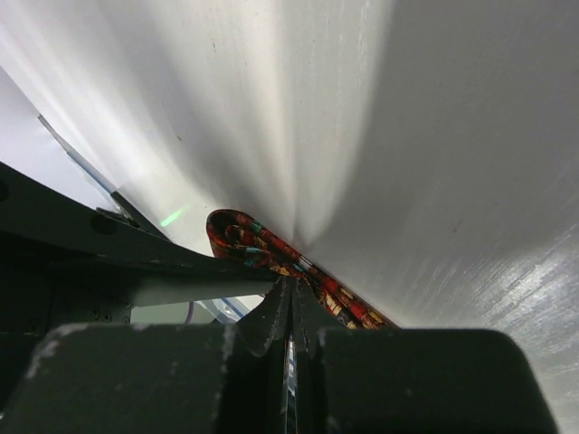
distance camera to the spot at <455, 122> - 64 mm
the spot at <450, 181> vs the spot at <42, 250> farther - the spot at <42, 250>
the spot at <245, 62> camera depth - 95 mm
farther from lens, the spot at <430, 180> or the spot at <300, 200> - the spot at <300, 200>
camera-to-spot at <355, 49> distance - 69 mm
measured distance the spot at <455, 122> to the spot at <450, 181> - 14 mm
